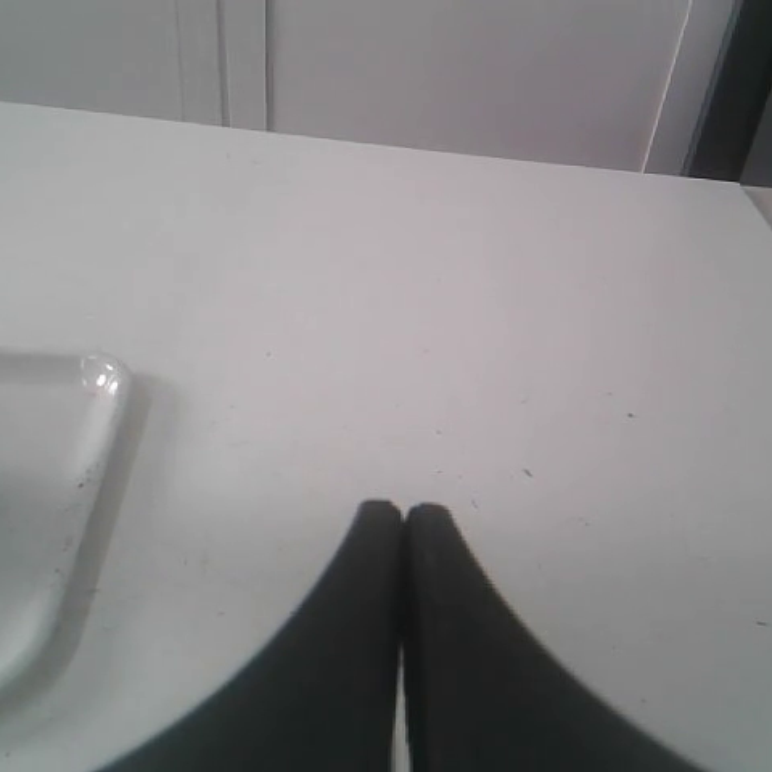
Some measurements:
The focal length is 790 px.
Measured from the fingertips, the white plate at (4, 438) is 30.5 cm away.
